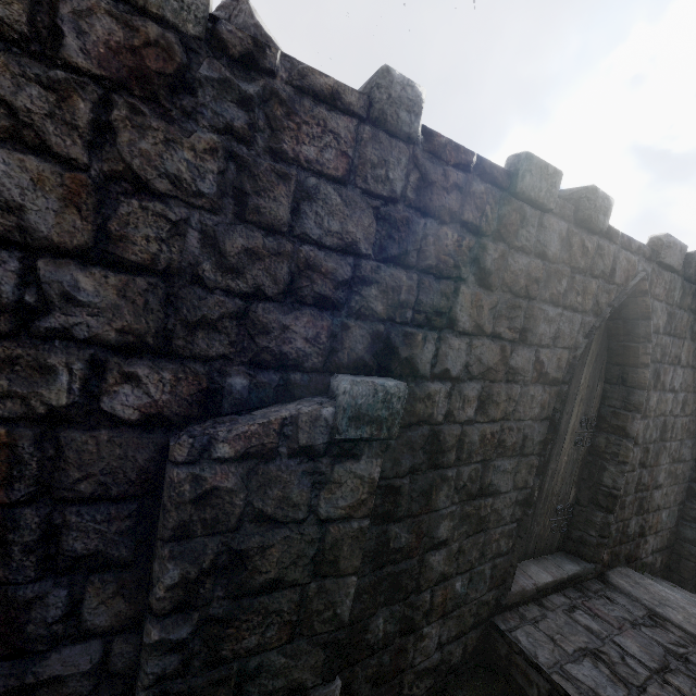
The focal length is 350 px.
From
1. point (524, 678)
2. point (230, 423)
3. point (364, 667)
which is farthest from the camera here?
point (524, 678)

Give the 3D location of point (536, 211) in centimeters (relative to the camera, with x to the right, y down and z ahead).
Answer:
(171, -124, 316)

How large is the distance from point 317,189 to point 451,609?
423 centimetres

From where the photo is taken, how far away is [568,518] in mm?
5188

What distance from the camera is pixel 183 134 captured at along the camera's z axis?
71.6 inches

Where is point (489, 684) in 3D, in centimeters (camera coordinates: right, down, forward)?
(154, 366, 379)

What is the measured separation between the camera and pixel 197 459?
1.85 m

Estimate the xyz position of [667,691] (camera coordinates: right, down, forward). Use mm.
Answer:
(3285, 3532, 3582)

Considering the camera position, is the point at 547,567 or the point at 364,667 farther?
the point at 547,567

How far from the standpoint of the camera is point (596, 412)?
5.11 m

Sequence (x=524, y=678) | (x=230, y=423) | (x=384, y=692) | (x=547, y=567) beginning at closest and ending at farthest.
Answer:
(x=230, y=423), (x=384, y=692), (x=524, y=678), (x=547, y=567)

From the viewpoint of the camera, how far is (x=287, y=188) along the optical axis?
82.7 inches

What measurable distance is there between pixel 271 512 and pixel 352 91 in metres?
2.65

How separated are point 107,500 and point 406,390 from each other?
1.84 m

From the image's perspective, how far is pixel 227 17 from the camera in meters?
2.07

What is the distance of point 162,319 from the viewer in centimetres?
190

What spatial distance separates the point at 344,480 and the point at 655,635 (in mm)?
5082

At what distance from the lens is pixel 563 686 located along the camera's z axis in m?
3.46

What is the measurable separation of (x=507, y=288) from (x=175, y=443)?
9.58ft

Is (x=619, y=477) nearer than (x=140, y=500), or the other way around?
(x=140, y=500)

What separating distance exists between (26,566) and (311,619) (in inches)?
66.6

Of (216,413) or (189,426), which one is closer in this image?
(189,426)

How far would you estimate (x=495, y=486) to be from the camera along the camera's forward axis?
12.2 feet
